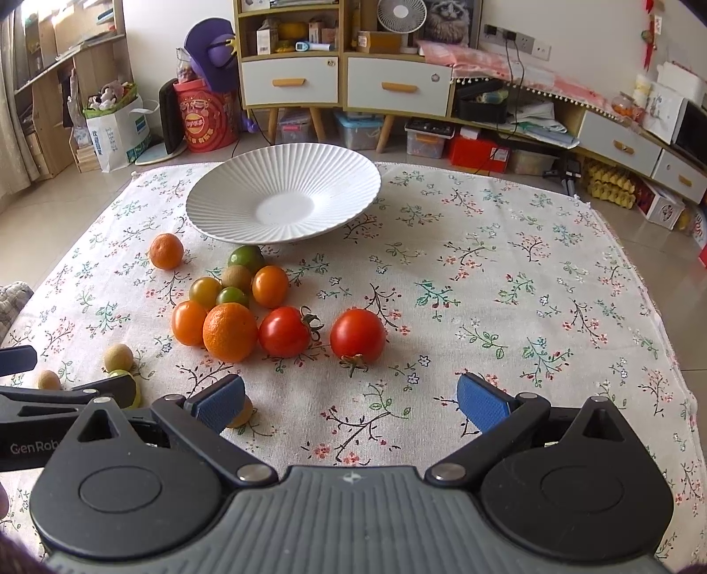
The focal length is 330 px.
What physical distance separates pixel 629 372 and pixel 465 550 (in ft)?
0.967

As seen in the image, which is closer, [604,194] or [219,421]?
[219,421]

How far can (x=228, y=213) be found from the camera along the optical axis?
322 mm

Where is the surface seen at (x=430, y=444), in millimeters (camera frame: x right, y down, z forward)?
(51, 93, 192)

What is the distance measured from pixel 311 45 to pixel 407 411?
3.894ft

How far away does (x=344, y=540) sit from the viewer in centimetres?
4.0

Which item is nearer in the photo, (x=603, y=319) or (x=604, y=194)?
(x=603, y=319)

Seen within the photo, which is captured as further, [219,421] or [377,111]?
[377,111]

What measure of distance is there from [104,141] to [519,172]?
6.005 feet

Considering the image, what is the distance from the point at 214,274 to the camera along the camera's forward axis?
0.292 metres

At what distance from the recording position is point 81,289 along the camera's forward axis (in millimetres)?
279

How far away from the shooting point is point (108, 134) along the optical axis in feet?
3.453

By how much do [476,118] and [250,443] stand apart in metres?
1.180

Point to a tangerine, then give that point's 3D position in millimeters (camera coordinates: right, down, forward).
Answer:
(165,251), at (-178, -47, 280)

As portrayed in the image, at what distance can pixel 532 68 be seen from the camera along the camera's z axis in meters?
0.822

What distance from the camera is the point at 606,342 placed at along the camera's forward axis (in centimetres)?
23.7

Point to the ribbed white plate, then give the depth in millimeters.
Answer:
(283, 199), 359 millimeters

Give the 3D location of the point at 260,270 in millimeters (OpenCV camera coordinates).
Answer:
(-72, -24, 258)

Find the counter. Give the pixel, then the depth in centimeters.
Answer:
(507, 283), 28.4 centimeters

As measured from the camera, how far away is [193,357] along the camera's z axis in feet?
0.759
